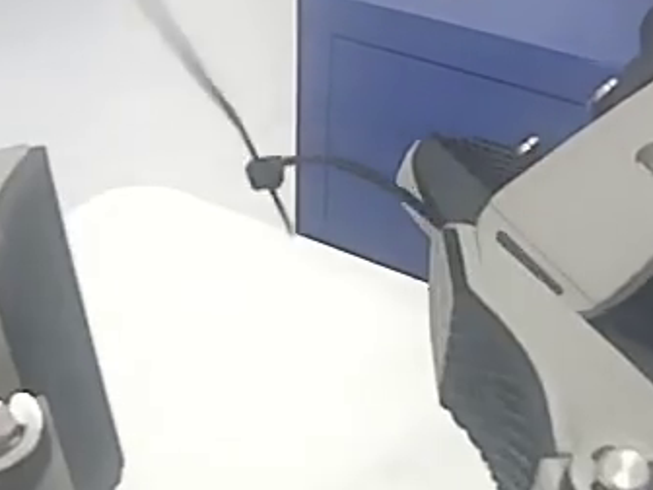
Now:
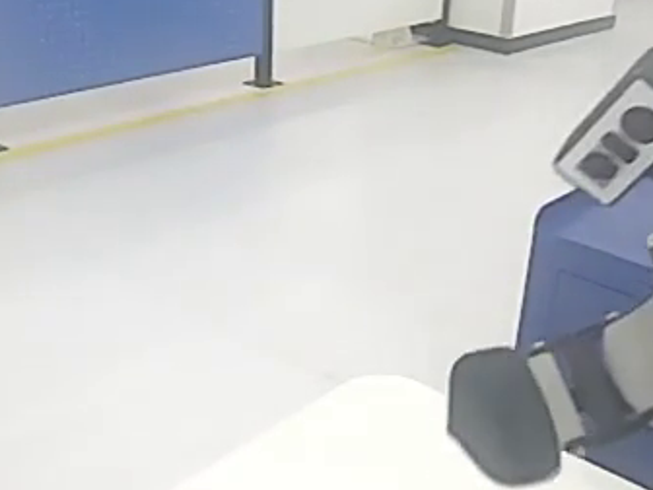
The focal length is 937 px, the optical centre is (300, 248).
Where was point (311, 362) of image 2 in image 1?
[143, 184]
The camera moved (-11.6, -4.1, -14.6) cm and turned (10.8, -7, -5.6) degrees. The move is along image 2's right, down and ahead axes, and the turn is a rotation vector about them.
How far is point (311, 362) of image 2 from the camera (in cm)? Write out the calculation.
In image 1: (143, 184)
Lens distortion: small
With the camera's turn undone = (143, 184) rotated by (-10.8, 7, 5.6) degrees = (257, 352)
Shift in x = 257 - 311 = -54 px
Pixels from centre = 257 - 300 = -43 px
Depth = (focal length · move right - pixels from centre · move ahead) / shift = (937 · (-11.6) - (-43) · (-14.6)) / (-54) = (-10869.2 - 627.8) / (-54) = -11497 / (-54) = 212.9 cm
